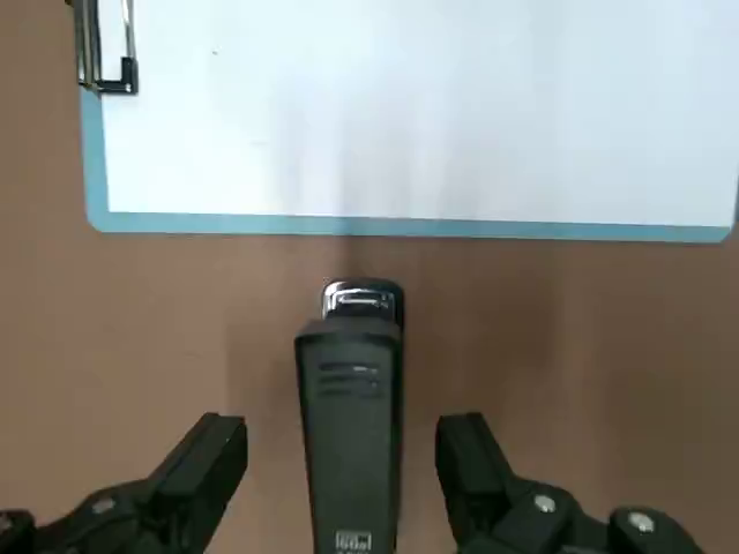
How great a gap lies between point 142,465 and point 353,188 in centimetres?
18.1

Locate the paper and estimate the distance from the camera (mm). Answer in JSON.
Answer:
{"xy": [417, 104], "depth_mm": 206}

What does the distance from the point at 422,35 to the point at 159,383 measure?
212 millimetres

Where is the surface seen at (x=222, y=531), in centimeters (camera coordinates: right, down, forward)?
(-8.0, 13.2, 23.4)

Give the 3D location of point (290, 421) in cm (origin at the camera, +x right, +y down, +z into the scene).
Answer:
(-4.2, 7.1, 22.7)

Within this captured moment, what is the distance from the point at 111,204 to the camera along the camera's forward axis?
214 mm

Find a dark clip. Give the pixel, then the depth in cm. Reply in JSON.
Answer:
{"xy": [106, 51], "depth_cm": 20.4}

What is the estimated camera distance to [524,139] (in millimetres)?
207

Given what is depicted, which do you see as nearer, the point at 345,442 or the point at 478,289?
the point at 345,442

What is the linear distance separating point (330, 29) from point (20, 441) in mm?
260

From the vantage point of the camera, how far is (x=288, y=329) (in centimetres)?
22.1

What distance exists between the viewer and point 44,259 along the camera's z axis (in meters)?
0.22

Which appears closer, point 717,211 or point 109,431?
point 717,211

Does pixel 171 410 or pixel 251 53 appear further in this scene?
pixel 171 410

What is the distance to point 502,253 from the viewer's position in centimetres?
21.5

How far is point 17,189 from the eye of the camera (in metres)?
0.22

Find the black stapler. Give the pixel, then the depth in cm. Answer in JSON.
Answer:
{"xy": [350, 392], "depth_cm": 14.3}

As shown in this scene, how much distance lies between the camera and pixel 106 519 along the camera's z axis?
8.7 centimetres

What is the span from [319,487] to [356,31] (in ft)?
0.64

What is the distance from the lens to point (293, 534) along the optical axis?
0.23 m
